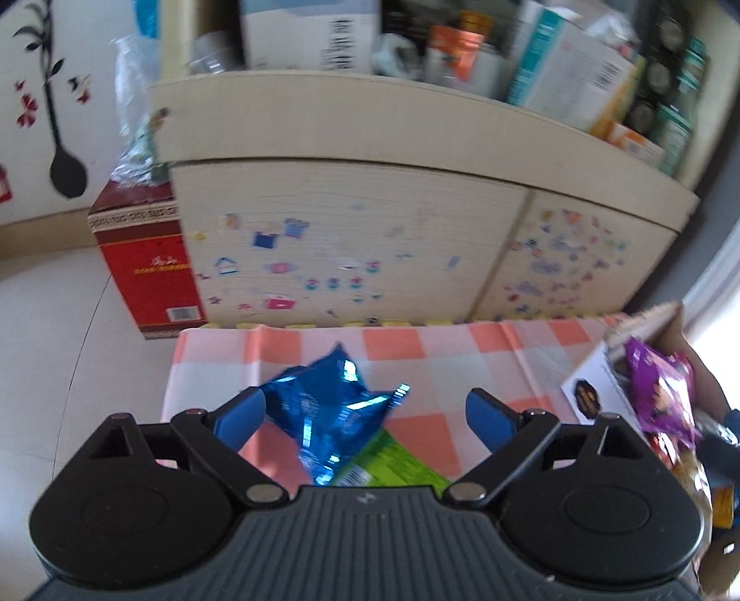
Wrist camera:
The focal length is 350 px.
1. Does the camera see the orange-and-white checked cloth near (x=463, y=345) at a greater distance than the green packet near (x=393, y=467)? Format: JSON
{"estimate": true}
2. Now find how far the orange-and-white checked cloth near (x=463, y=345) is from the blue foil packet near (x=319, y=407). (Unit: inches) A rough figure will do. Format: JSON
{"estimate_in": 7}
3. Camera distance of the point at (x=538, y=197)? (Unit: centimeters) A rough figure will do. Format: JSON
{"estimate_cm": 24}
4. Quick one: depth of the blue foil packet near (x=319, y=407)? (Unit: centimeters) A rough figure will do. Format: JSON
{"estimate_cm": 21}
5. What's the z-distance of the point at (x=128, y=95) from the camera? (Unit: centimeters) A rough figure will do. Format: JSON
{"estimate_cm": 32}
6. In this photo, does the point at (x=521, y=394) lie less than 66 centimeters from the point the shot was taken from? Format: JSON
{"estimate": true}
